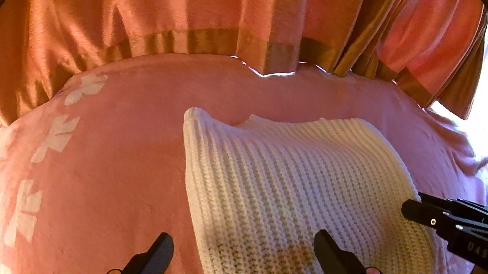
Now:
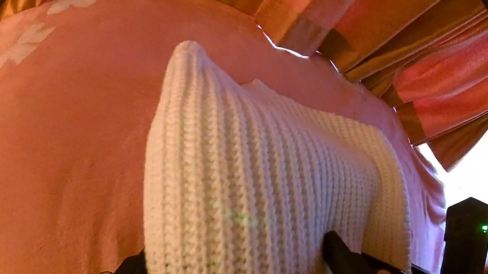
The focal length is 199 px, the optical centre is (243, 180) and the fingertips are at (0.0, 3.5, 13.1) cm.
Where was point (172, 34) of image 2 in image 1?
[177, 99]
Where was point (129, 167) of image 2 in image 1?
[178, 206]
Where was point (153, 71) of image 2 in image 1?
[174, 135]
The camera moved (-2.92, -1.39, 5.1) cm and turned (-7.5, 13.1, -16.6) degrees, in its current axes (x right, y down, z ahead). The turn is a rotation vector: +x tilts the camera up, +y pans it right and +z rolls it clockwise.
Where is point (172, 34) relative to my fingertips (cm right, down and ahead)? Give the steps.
Match in image 1: (177, 99)
Lens distortion: too large to triangulate
Depth ≈ 18.6 cm
Right of the camera ≈ -8.7 cm
Down from the camera ≈ -18.0 cm
From the fingertips = (right, down, depth) - fingertips = (-8.7, -18.0, 18.6) - (0.0, 3.5, 13.1) = (-8.7, -21.5, 5.5) cm
Between the fingers? no
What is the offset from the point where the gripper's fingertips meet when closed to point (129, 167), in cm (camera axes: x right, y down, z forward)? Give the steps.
Match in image 1: (178, 206)
Lens distortion: too large to triangulate
Depth ≈ 11.9 cm
Right of the camera ≈ -7.7 cm
Down from the camera ≈ -0.9 cm
From the fingertips = (right, down, depth) - fingertips = (-7.7, -0.9, 11.9) - (0.0, 3.5, 13.1) = (-7.7, -4.4, -1.2) cm
Between the fingers? no
